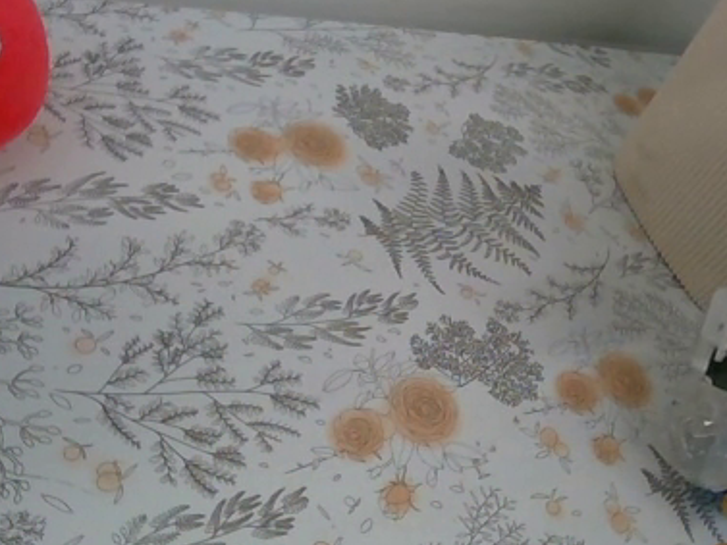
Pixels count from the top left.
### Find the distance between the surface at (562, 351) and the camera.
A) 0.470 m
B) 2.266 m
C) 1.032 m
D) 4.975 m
A

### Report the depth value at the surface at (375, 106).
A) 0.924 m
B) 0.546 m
B

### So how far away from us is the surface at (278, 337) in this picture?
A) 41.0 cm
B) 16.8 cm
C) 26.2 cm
A

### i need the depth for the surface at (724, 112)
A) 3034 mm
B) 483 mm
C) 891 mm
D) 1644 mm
B

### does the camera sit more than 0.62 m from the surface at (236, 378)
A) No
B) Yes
A

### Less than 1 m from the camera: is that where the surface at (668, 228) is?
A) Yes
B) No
A

